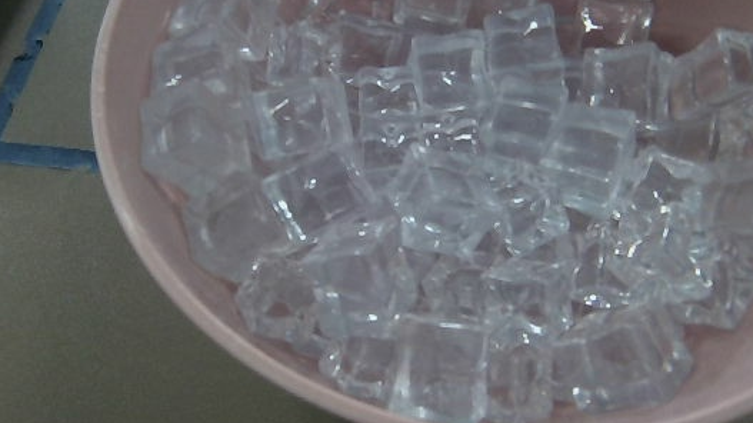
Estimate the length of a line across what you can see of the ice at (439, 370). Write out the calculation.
True span ~ 2.2 cm
Opposite edges: (396, 365), (485, 377)
Apparent span = sqrt((485 - 396)**2 + (377 - 365)**2) = 90 px
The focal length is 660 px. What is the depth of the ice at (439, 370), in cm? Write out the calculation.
Distance = focal length * true span / apparent span = 660 * 2.2 / 90 = 16.1 cm
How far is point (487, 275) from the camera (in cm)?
17.8
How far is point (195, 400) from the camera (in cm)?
22.1
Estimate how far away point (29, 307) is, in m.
0.24
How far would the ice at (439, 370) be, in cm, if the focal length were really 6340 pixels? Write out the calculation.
Distance = focal length * true span / apparent span = 6340 * 2.2 / 90 = 155.0 cm
